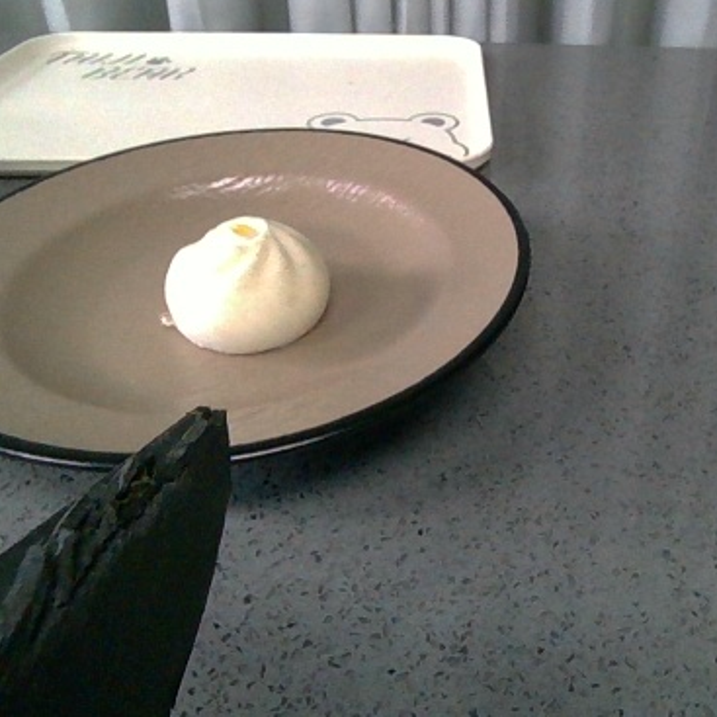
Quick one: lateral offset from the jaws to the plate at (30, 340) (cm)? left by 16.0 cm
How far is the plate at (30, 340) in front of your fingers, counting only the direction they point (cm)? 14.2 cm
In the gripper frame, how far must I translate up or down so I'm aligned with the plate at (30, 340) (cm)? down by 9.0 cm
